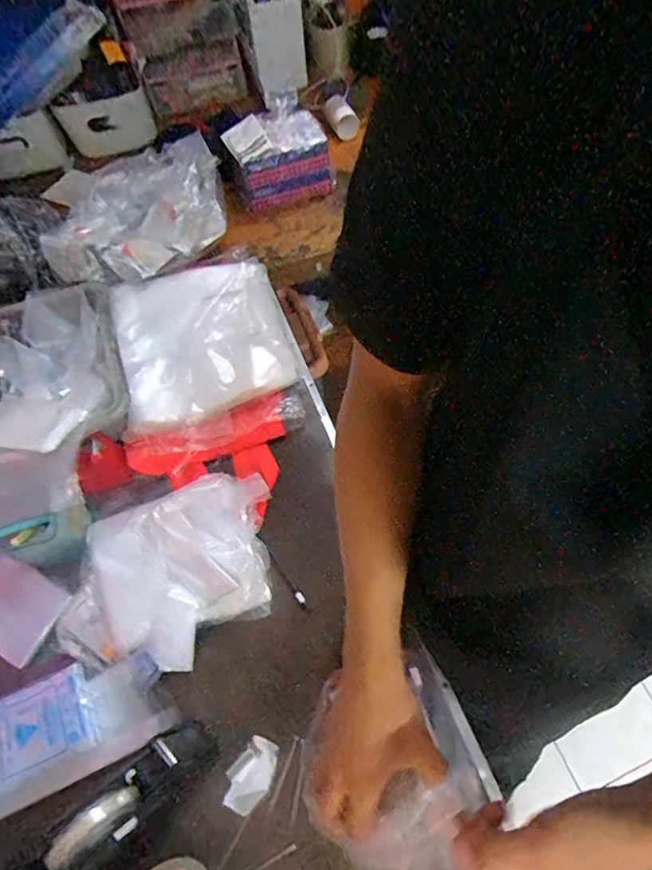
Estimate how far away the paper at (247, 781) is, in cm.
56.6
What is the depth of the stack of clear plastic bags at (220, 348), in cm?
82.1
